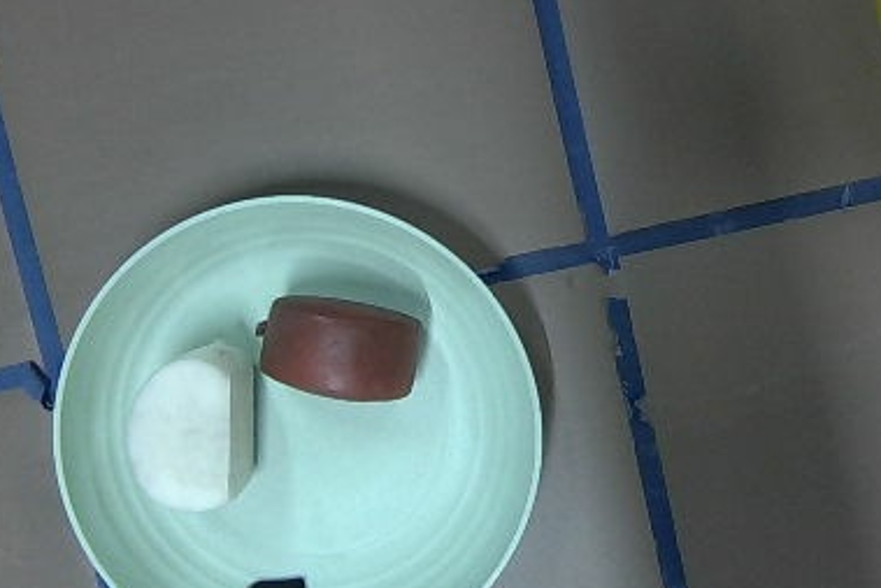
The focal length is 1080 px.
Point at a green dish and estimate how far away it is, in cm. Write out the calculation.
Location: (394, 505)
Opposite edges: (56, 394), (539, 469)
Size in the image = sqrt((539 - 56)**2 + (469 - 394)**2) = 489 px
True size ~ 20.0 cm
Depth = focal length * true size / size in the image = 1080 * 20.0 / 489 = 44.2 cm
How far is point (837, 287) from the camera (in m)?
0.467
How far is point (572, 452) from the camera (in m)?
0.471
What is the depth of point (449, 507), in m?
0.464
